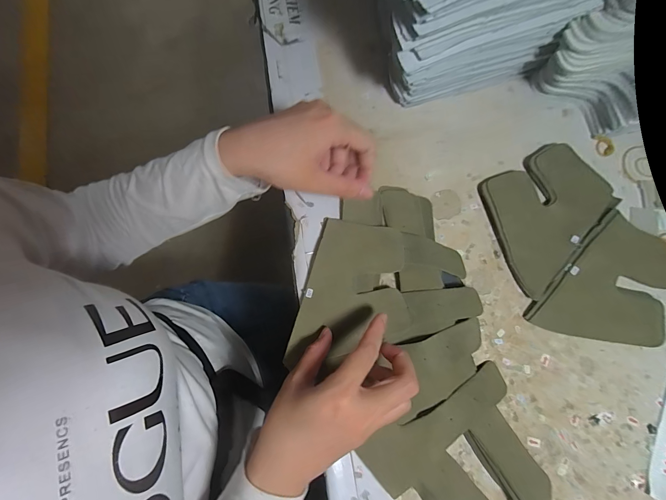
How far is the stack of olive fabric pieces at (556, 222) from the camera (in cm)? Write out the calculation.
Endpoints: (483, 180), (546, 293)
Real size ~ 12.9 cm
Size in pixels = sqrt((546 - 483)**2 + (293 - 180)**2) = 129 px
Focal length ~ 330 px
Distance = focal length * real size / size in pixels = 330 * 12.9 / 129 = 33.0 cm
